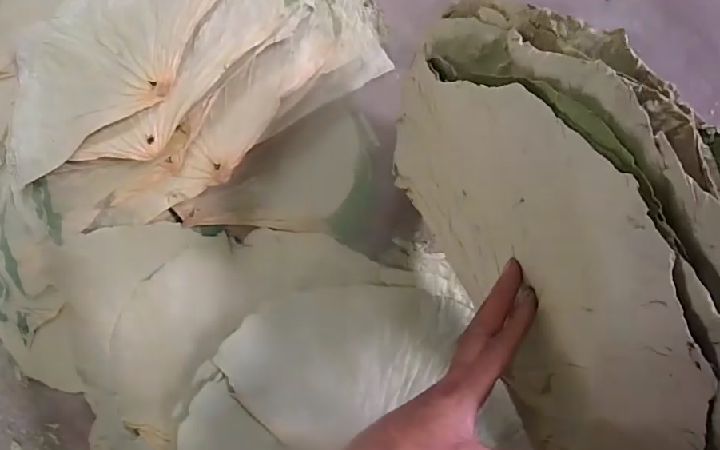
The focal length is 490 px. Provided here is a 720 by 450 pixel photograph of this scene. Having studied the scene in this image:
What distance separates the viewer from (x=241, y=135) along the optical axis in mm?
545

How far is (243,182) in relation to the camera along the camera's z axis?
0.64m

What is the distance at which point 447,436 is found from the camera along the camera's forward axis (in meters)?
0.29

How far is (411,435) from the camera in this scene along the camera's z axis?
0.30 meters

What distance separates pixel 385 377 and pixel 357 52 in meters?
0.38

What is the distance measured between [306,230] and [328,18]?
0.26 m

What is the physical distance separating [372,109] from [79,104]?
1.259 ft

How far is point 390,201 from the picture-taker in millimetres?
566

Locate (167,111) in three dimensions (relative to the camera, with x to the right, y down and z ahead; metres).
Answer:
(-0.225, -0.128, 0.531)

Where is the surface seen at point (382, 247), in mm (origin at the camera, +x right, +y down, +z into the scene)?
(25, 27, 568)

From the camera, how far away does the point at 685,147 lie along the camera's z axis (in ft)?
0.57

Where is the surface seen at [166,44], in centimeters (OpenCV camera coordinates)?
(-23.8, -21.6, 53.9)

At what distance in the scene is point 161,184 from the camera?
56.5 centimetres

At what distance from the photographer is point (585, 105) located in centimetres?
20.5

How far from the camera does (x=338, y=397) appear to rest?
1.719 feet
